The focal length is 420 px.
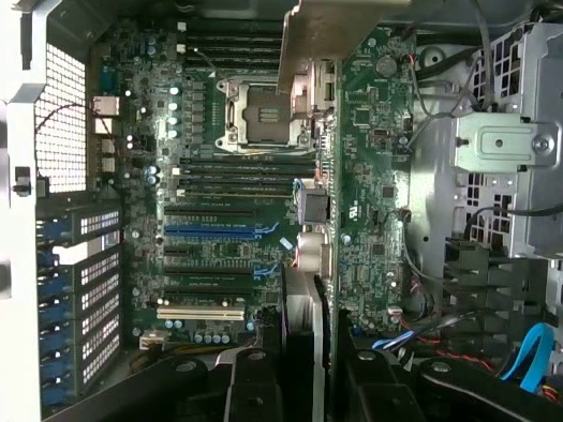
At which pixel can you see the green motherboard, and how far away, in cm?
(204,252), 42.5 cm

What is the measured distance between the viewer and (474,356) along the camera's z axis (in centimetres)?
36.9

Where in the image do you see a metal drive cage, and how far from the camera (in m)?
(538, 166), 0.347 m

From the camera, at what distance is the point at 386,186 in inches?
16.66

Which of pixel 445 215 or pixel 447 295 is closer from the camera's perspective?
pixel 447 295

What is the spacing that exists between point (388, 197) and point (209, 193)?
0.18 m

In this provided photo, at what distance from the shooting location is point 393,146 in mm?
422

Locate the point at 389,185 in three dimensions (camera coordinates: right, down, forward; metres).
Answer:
(0.109, -0.025, 0.424)

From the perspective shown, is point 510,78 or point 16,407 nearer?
point 16,407

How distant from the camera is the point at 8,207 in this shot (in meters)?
0.43

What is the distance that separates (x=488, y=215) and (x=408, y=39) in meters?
0.19

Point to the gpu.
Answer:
[326,209]

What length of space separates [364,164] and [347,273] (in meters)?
0.11

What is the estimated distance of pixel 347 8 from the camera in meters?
0.09

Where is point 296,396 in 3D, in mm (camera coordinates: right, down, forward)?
(4, 51, 117)

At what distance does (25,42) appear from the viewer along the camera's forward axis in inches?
10.86

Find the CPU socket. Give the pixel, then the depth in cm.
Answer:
(263, 115), 41.2 cm

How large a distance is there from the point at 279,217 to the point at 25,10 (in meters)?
0.26

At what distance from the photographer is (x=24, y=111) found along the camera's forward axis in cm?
26.3

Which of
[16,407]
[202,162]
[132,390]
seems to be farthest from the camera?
[202,162]

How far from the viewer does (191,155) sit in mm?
416
